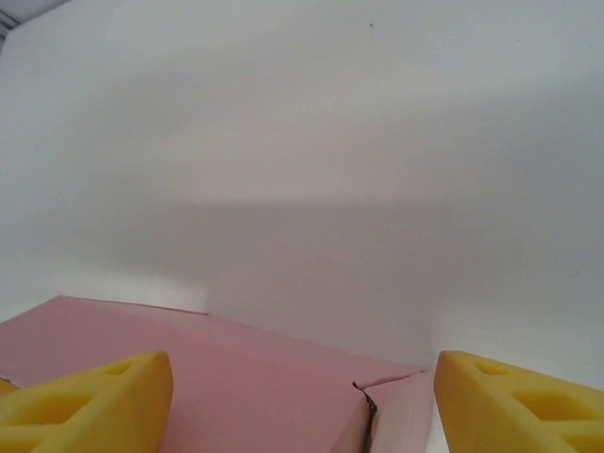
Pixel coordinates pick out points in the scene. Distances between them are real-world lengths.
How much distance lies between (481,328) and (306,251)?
4.06 inches

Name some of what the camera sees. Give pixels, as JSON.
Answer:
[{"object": "box", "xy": [236, 377]}]

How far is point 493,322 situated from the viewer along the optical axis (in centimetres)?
17.0

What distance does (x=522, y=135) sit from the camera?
18.5 centimetres

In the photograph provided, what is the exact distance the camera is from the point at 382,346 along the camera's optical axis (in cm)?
18.9

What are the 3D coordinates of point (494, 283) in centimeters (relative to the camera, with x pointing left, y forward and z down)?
(-9.1, 17.3, 2.7)

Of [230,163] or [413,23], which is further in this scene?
[230,163]

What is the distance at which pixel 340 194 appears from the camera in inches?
8.83

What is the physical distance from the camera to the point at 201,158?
0.290 meters

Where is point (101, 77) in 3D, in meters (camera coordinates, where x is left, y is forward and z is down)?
(0.220, 0.398, -0.162)

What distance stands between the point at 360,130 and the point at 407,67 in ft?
0.157

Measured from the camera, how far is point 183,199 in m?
0.287

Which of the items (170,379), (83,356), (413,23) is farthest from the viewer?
(413,23)

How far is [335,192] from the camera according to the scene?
0.226 m

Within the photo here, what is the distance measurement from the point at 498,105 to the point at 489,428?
175mm

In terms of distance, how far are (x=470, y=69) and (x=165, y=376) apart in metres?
0.214

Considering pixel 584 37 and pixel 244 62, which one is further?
pixel 244 62

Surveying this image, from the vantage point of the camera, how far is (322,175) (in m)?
0.234
